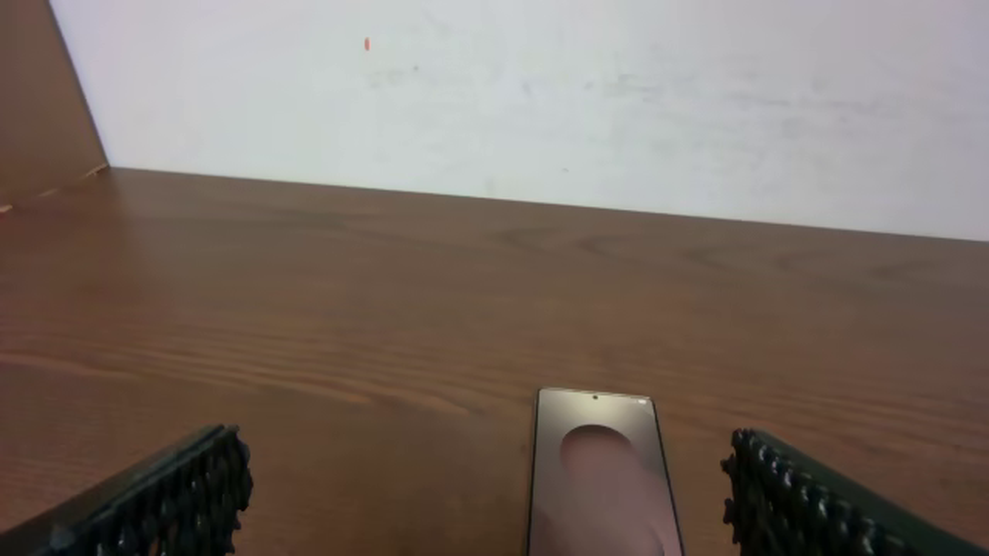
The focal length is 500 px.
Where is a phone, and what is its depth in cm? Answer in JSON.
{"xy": [603, 511], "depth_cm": 26.8}
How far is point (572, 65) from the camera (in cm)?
53.8
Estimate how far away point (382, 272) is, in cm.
46.3
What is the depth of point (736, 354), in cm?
39.2
